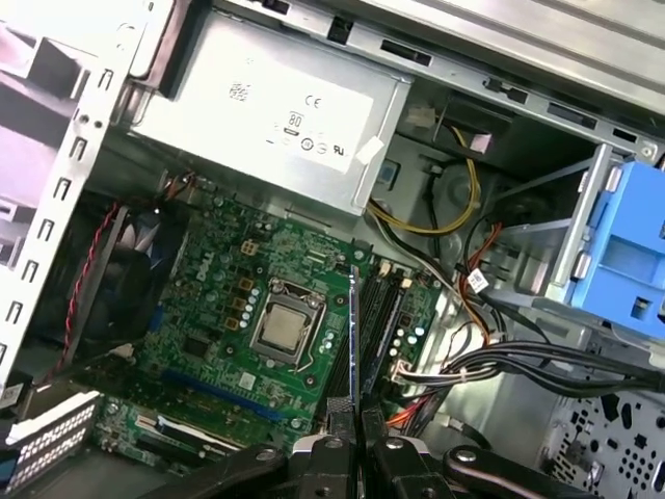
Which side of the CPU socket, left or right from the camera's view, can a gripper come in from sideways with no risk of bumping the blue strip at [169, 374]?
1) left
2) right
2)
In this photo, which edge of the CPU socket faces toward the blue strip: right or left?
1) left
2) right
1)
